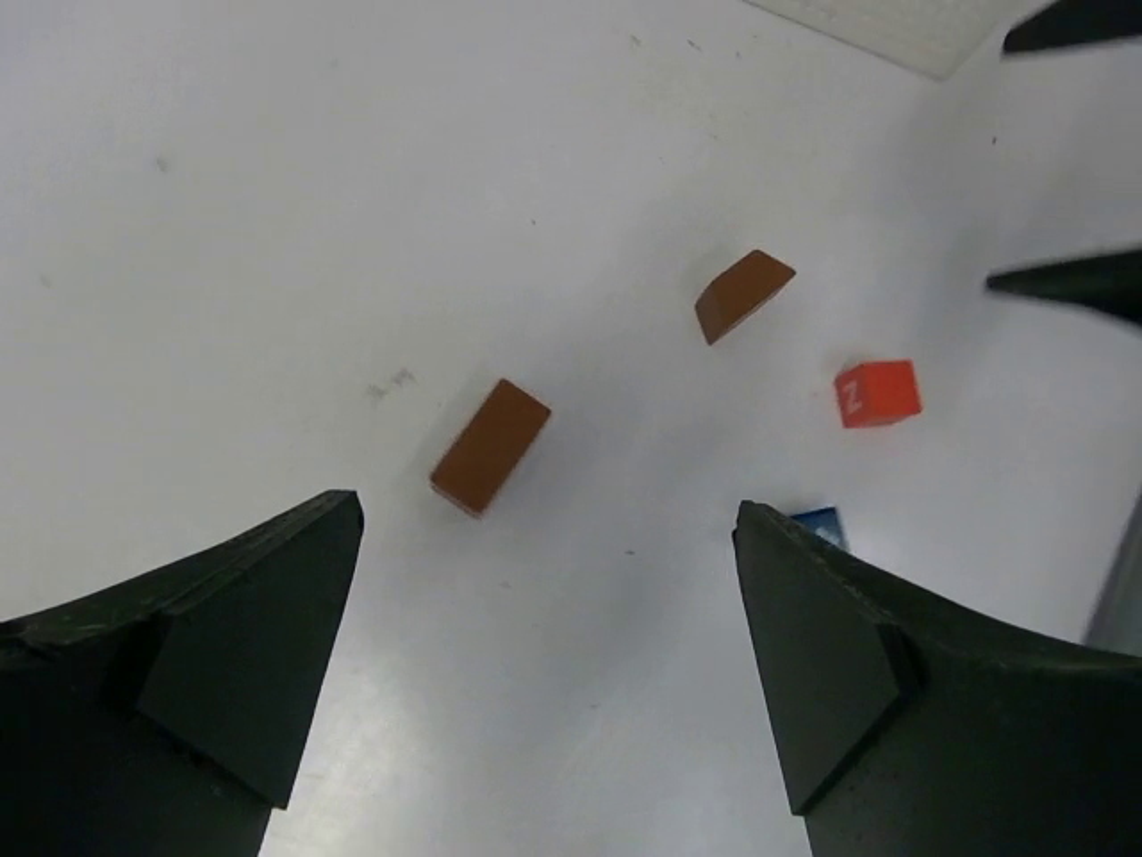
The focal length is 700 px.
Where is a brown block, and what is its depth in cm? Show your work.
Pixel: (489, 447)
Edge pixels: (453, 500), (527, 393)
Size in pixels = √((527 - 453)² + (500 - 393)²) = 130 px
Physical size ≈ 6.0 cm
Distance = focal length · physical size / size in pixels = 700 · 6.0 / 130 = 32.3 cm
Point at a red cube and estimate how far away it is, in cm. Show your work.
Pixel: (878, 393)
Edge pixels: (872, 363), (884, 424)
Size in pixels = √((884 - 872)² + (424 - 363)²) = 62 px
Physical size ≈ 3.3 cm
Distance = focal length · physical size / size in pixels = 700 · 3.3 / 62 = 37.3 cm
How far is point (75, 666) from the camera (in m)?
0.066
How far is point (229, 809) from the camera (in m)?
0.097
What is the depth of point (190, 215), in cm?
35.5
